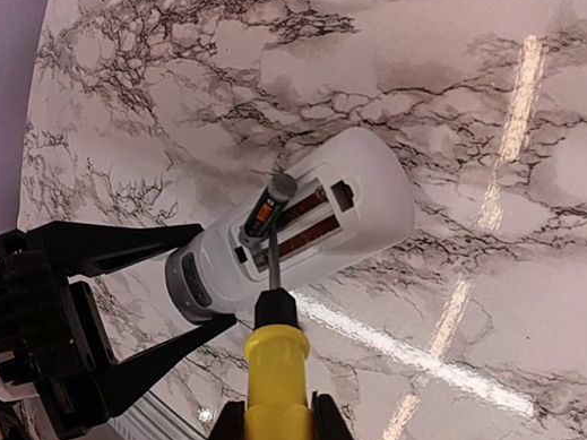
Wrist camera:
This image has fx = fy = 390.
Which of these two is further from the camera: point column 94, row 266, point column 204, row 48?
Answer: point column 204, row 48
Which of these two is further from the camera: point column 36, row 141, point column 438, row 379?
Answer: point column 36, row 141
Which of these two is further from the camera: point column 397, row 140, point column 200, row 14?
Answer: point column 200, row 14
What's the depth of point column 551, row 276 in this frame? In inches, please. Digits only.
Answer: 7.3
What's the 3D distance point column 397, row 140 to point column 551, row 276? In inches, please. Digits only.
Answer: 4.8
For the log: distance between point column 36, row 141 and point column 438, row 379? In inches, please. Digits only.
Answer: 23.7
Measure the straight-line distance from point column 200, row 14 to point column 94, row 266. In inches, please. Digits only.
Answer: 9.4
